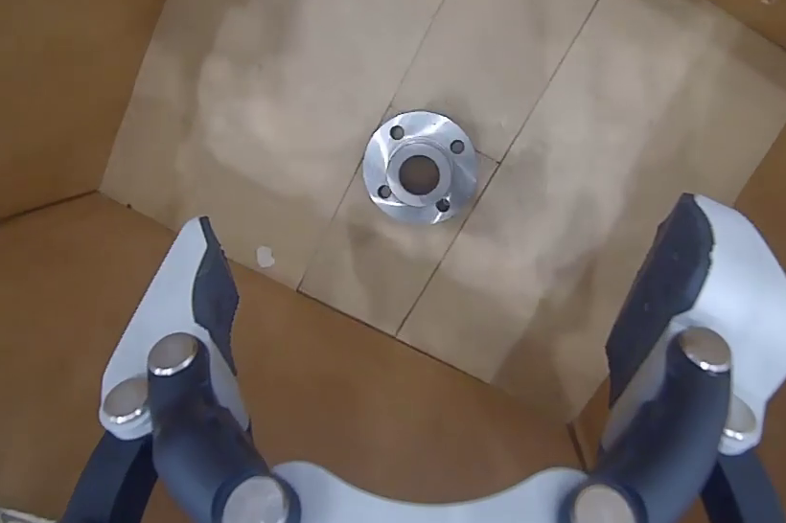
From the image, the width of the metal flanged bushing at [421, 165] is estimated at 5.5 cm.
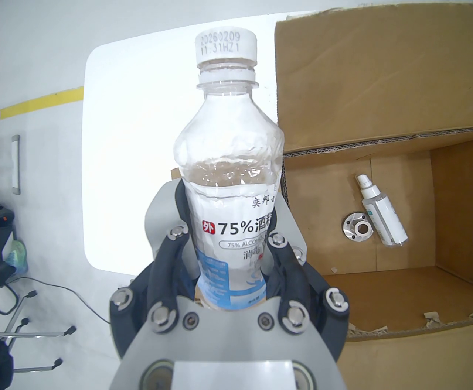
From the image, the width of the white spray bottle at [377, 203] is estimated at 4.0 cm.
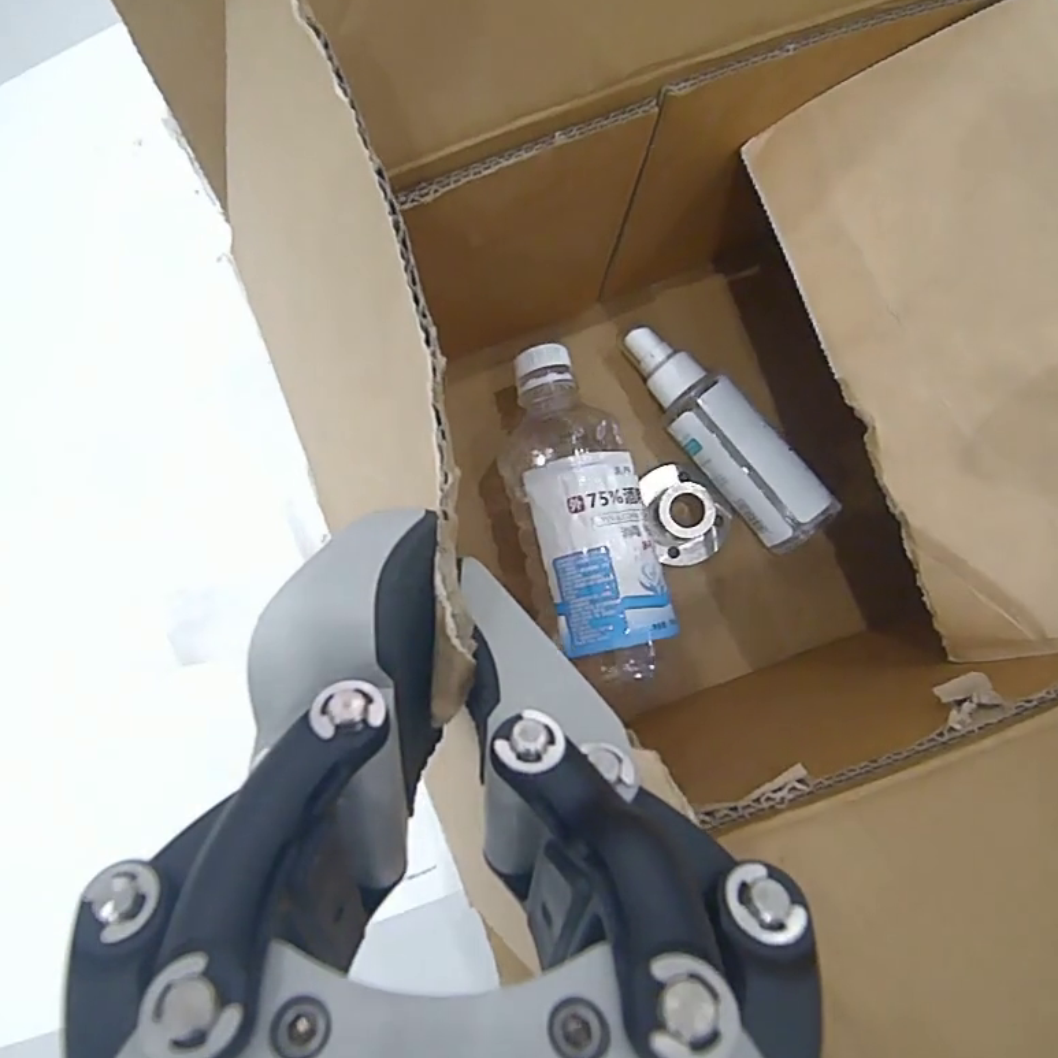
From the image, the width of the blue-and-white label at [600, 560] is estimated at 5.2 cm.
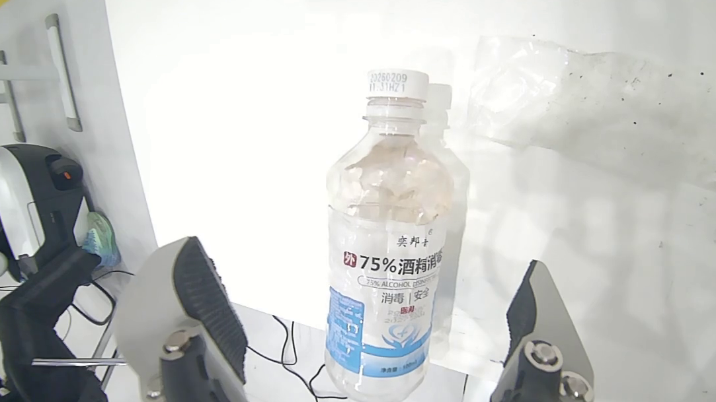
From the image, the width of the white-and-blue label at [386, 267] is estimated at 5.5 cm.
